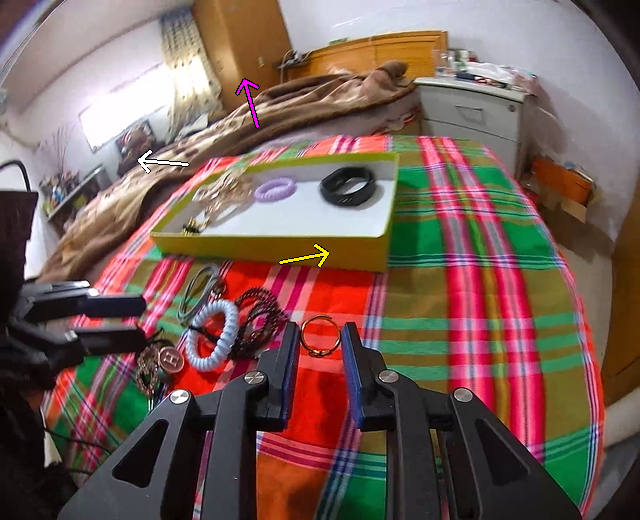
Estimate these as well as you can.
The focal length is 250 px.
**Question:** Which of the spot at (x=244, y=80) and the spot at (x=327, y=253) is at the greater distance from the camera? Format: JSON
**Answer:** {"answer": "spot at (x=244, y=80)"}

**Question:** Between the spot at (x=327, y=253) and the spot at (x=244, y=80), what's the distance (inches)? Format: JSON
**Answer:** {"answer_in": 84.3}

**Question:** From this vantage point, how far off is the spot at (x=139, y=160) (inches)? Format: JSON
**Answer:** {"answer_in": 64.8}

